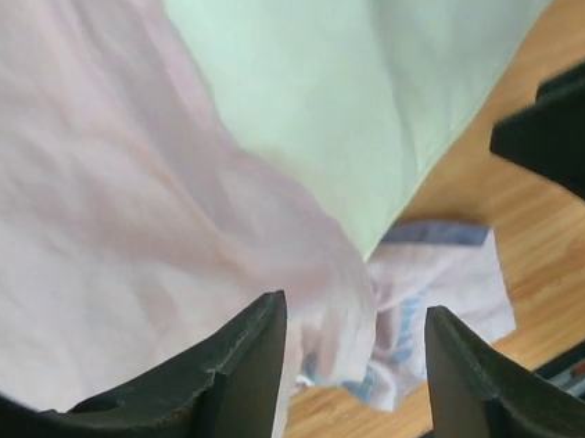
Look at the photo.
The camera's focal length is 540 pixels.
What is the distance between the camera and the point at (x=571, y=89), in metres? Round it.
0.15 metres from the camera.
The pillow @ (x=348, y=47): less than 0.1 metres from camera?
nope
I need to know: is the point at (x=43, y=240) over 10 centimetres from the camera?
yep
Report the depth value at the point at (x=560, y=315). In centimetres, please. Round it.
Somewhere near 37 centimetres.
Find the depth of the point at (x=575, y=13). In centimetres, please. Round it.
Roughly 32 centimetres from the viewpoint.
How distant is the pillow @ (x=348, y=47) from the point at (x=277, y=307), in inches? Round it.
Close to 5 inches.
